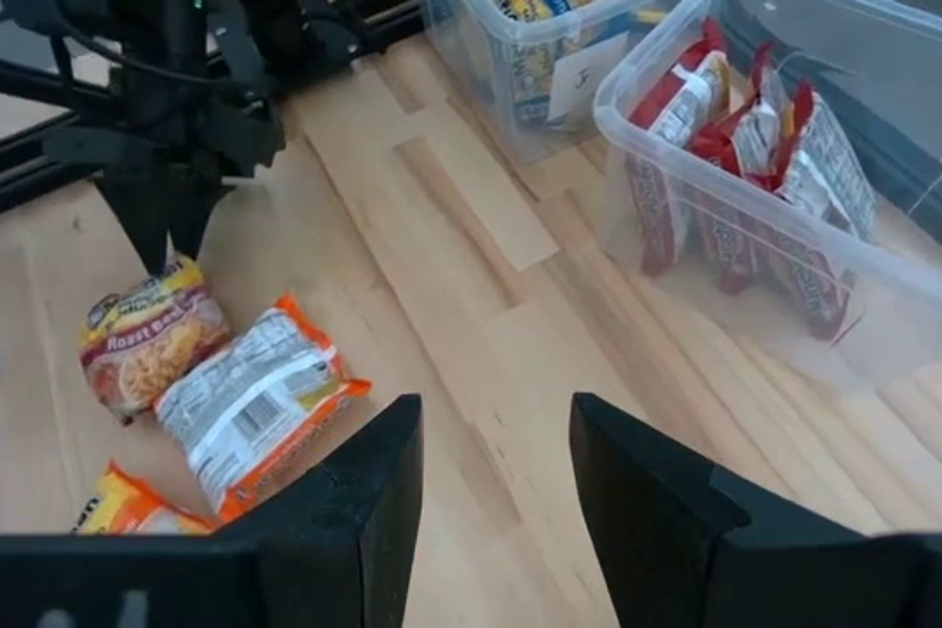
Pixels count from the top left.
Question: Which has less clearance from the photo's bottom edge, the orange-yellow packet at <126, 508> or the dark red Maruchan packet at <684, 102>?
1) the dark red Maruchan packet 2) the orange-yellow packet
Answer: 2) the orange-yellow packet

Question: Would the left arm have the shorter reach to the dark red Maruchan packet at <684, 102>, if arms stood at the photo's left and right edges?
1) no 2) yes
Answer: 1) no

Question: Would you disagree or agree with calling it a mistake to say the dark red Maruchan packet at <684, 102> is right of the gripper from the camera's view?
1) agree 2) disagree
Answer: 2) disagree

